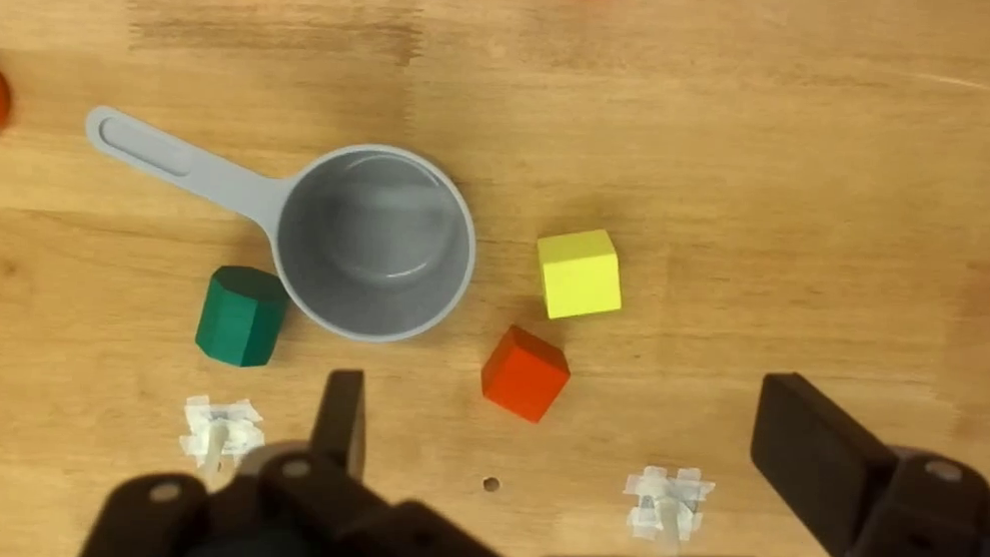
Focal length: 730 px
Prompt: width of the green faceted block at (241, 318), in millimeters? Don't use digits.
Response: thirty-eight millimetres

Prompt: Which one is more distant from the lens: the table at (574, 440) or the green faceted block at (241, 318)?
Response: the table

